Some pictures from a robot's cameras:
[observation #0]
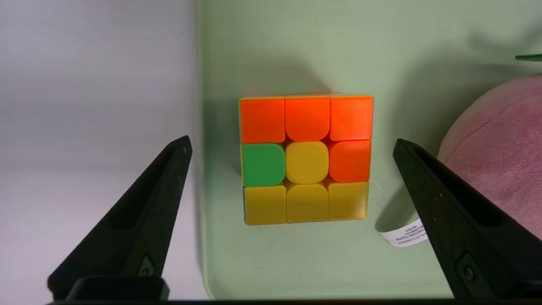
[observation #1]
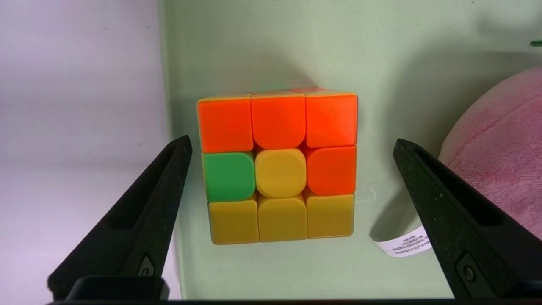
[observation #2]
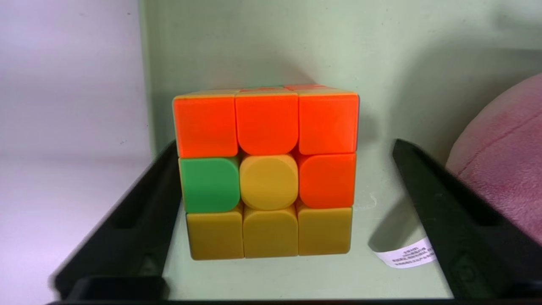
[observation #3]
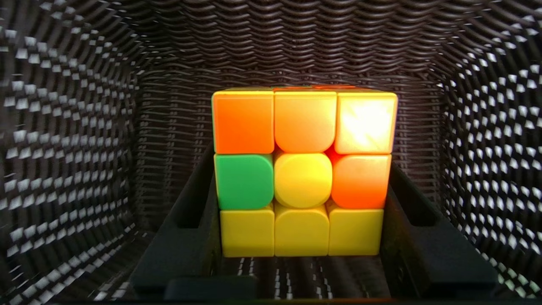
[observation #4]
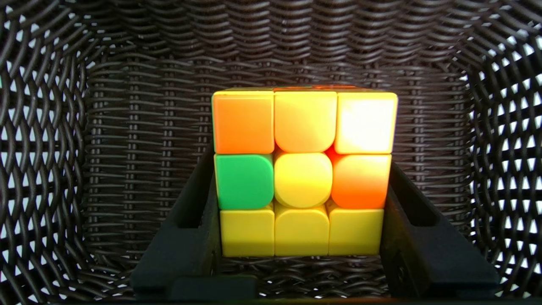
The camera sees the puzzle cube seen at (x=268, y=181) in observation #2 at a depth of 9 cm.
